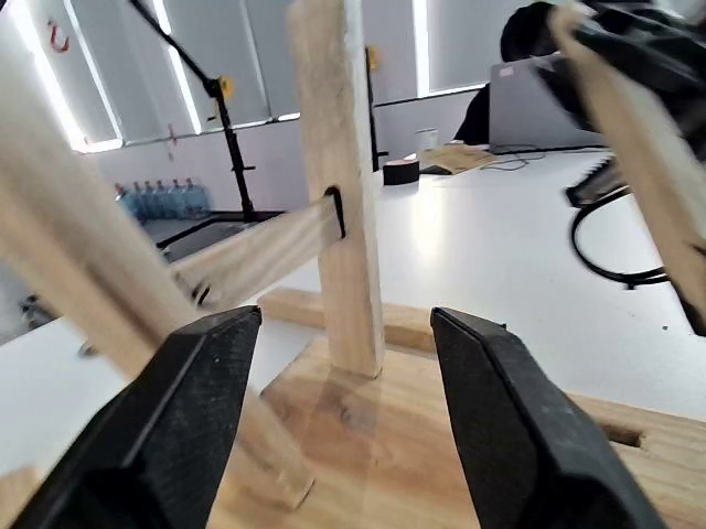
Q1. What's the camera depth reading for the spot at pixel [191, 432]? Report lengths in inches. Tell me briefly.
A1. Maybe 2.4 in.

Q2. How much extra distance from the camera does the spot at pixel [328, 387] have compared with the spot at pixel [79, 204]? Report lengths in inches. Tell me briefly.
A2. 5.8 in, approximately.

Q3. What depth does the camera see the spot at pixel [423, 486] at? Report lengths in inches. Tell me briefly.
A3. 6.6 in.

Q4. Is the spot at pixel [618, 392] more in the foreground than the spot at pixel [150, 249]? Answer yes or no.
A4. No.

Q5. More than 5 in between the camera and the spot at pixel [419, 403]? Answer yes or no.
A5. Yes.

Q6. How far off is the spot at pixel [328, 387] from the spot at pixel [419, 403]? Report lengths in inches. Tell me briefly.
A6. approx 2.5 in

